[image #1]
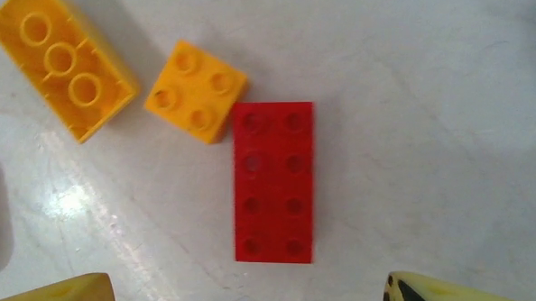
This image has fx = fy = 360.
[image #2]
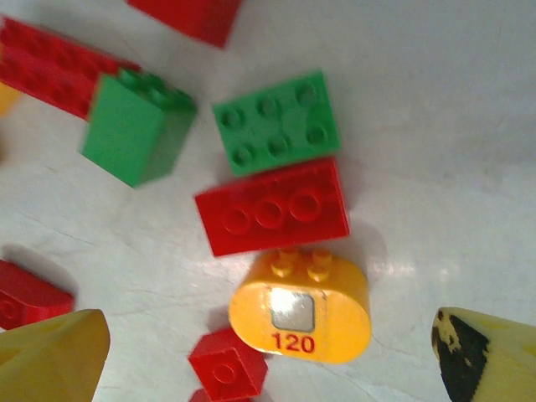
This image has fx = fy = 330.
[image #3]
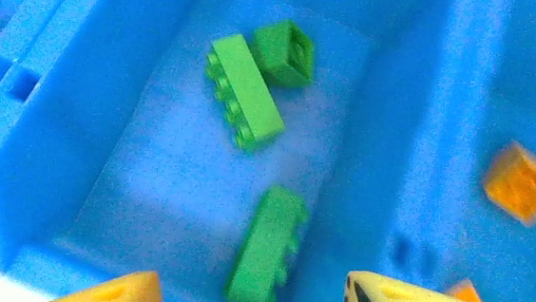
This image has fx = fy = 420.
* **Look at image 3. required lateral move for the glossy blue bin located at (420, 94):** Right
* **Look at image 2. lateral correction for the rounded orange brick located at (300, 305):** Right
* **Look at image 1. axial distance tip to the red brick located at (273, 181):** 0.051 m
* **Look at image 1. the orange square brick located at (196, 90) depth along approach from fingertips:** 0.070 m
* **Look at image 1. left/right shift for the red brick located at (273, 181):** Right: 0.010 m
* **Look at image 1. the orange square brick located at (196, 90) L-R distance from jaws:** Left: 0.020 m
